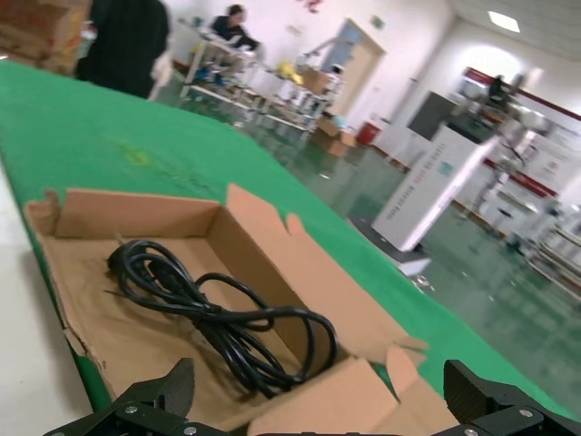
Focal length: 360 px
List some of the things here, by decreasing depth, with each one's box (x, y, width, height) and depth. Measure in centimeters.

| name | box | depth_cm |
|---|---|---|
| red bin | [357, 122, 24, 23] | 650.9 |
| brown cardboard box | [310, 118, 46, 39] | 550.1 |
| metal rack | [180, 31, 152, 103] | 547.8 |
| brown cardboard box | [301, 68, 29, 27] | 508.5 |
| white robot pedestal | [350, 113, 149, 163] | 221.3 |
| brown cardboard box | [0, 0, 90, 71] | 146.2 |
| black coiled cable | [108, 240, 230, 159] | 32.5 |
| open cardboard box | [25, 186, 432, 249] | 29.0 |

